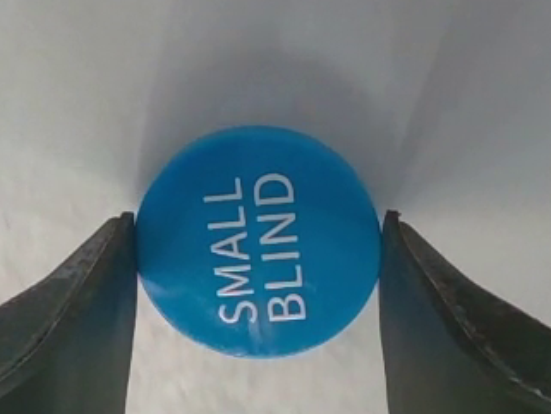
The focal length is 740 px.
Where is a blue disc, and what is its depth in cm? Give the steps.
Position in the image: (258, 234)
Edge pixels: (258, 127), (258, 356)
Span in pixels = 356 - 127 = 229 px
Real span ~ 4.6 cm
Depth = focal length * real span / span in pixels = 740 * 4.6 / 229 = 14.9 cm
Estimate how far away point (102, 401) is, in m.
0.105
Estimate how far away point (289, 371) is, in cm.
17.3
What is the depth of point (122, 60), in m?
0.148
